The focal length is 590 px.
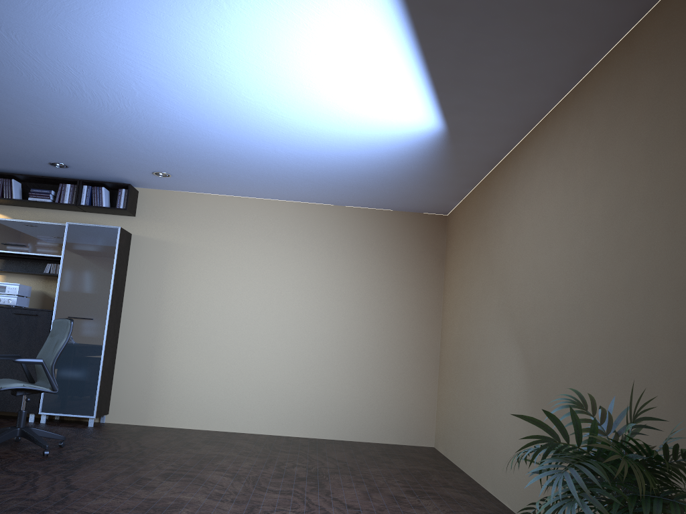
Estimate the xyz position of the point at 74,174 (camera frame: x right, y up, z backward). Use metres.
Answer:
(-3.34, 1.22, -7.38)

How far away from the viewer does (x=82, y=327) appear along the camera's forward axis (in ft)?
23.2

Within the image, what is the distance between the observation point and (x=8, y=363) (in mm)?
6976

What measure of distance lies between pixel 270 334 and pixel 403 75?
4.35 meters

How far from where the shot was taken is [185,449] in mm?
6027

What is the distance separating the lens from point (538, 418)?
4197 millimetres

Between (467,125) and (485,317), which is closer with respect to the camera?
(467,125)

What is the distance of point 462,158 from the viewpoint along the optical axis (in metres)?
5.69

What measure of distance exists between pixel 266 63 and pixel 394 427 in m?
5.01

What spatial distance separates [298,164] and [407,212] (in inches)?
84.1

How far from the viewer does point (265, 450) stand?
6358 mm

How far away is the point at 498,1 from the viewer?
3.18 m

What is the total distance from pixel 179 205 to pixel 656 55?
6047 mm

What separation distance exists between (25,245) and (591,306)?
6588 millimetres

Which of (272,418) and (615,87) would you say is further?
(272,418)

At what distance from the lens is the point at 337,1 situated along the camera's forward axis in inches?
130

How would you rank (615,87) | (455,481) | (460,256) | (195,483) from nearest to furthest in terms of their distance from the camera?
(615,87) < (195,483) < (455,481) < (460,256)

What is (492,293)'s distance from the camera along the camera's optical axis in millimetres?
5593

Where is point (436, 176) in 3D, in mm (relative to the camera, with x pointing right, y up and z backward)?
(991, 1022, -6298)

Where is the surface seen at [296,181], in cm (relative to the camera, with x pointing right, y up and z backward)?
(-54, 106, -693)

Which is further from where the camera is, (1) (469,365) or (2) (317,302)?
(2) (317,302)

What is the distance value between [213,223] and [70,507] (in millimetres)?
4566

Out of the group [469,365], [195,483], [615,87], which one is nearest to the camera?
[615,87]
